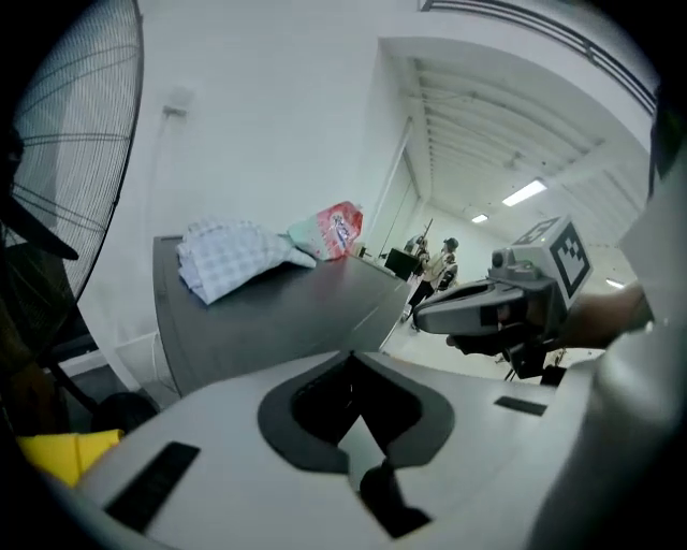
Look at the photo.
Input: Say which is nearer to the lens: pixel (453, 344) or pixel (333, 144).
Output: pixel (453, 344)
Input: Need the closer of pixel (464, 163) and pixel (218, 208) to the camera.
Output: pixel (218, 208)
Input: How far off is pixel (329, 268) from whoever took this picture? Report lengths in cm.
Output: about 43.8 cm
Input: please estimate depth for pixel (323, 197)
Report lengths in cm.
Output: about 104.0 cm
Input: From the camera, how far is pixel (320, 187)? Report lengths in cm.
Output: about 96.7 cm
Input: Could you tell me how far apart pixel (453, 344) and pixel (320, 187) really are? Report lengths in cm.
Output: about 106.8 cm
